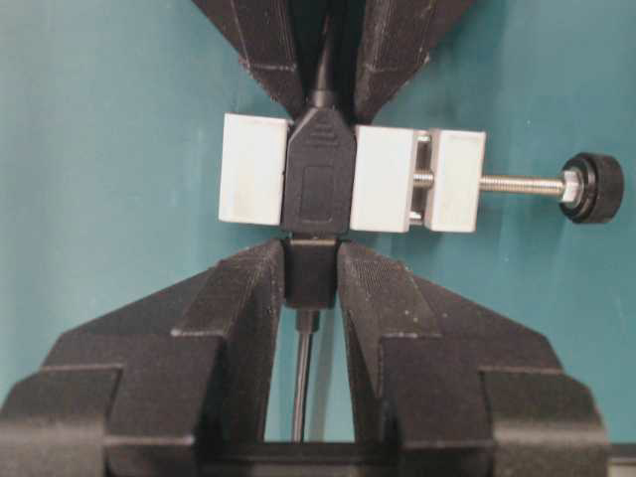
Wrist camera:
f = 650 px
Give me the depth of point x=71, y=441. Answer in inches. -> It's 2.6 in away.
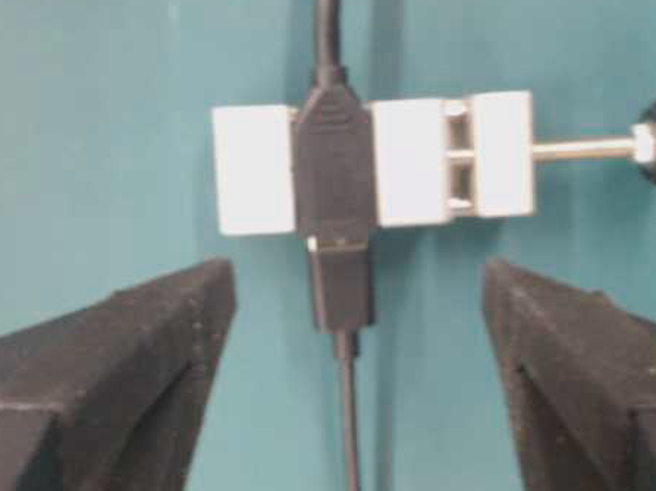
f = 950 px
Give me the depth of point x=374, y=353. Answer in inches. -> It's 8.3 in away.
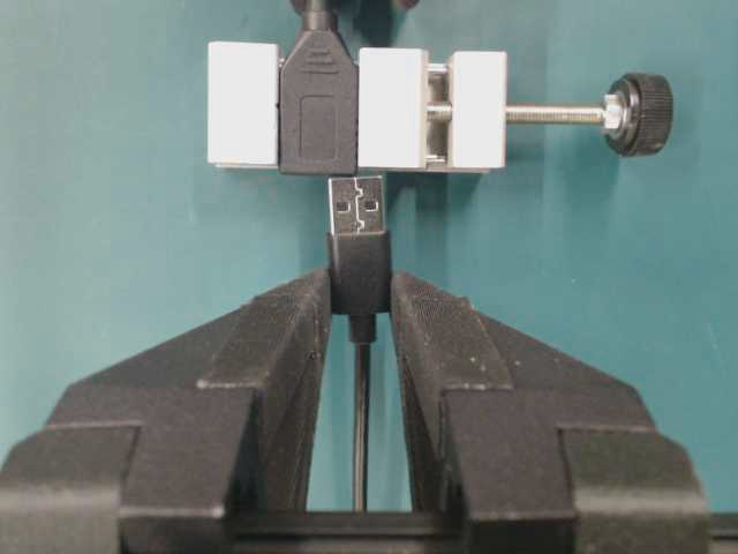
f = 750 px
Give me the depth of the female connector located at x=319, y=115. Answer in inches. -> It's 6.0 in away.
